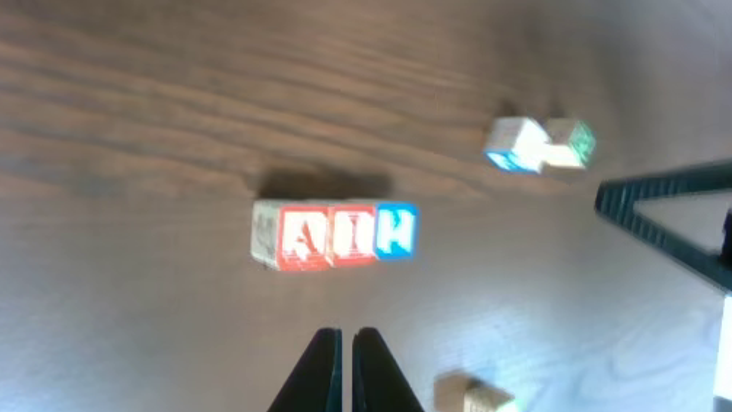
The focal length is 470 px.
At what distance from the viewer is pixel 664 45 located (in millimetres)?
558

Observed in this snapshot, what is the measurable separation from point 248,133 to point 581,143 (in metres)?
0.285

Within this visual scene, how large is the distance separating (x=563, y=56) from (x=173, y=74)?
0.346m

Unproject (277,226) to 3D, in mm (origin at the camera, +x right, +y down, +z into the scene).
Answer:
(-43, 10, 226)

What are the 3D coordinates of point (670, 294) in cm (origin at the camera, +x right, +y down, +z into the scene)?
(40.2, 11.7, 64.5)

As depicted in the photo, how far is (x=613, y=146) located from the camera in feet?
1.644

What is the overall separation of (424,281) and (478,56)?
0.170m

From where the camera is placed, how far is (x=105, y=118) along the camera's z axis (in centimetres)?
19.9

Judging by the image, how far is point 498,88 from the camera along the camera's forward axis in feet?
1.211

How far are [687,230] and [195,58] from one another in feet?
2.235

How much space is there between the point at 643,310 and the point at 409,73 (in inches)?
18.60

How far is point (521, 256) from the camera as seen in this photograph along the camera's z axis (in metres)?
0.413

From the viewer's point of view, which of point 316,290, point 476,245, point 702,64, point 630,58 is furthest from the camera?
point 702,64

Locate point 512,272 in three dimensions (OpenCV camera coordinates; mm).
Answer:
(124, 56, 408)

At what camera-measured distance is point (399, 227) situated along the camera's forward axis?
0.276 meters

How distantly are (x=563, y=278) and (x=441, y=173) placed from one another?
8.12 inches

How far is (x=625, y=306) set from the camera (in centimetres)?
55.9

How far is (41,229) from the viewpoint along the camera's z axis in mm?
189

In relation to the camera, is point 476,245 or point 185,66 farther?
point 476,245

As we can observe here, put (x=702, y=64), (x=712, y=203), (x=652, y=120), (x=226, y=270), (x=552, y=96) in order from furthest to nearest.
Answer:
(x=712, y=203), (x=702, y=64), (x=652, y=120), (x=552, y=96), (x=226, y=270)

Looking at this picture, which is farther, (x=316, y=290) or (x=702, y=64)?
(x=702, y=64)

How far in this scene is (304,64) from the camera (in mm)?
259

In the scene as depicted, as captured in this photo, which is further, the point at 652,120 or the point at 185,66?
the point at 652,120
